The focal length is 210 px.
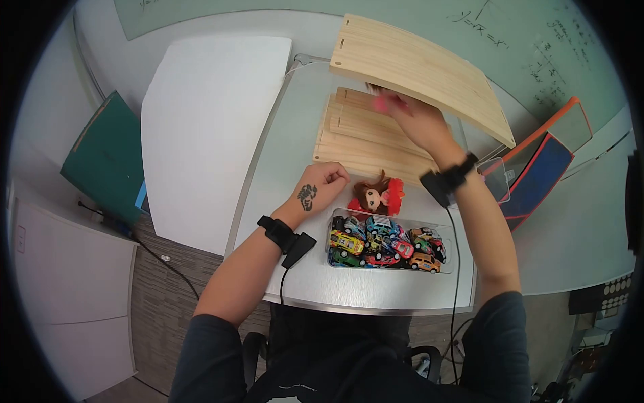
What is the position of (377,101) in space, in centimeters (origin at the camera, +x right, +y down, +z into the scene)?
(10.5, -18.9, 35.1)

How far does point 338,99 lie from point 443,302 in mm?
500

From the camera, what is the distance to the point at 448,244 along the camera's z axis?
0.37 m

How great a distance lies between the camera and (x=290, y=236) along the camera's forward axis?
0.34 metres

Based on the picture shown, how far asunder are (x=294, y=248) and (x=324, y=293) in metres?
0.11

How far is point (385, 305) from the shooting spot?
364mm

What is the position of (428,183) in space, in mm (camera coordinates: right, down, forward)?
(184, -31, 325)

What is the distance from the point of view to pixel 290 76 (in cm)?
51.2

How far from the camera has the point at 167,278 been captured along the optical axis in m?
0.85

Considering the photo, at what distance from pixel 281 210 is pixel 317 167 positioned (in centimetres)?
9.6

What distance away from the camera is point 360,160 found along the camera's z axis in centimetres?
43.4

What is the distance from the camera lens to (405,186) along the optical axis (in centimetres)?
44.3

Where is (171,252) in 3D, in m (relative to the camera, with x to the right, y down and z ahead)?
(-0.834, 0.280, 0.898)

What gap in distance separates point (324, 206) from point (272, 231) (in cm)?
9.7

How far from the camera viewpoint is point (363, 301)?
365mm

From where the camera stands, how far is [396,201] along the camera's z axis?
38.2 centimetres
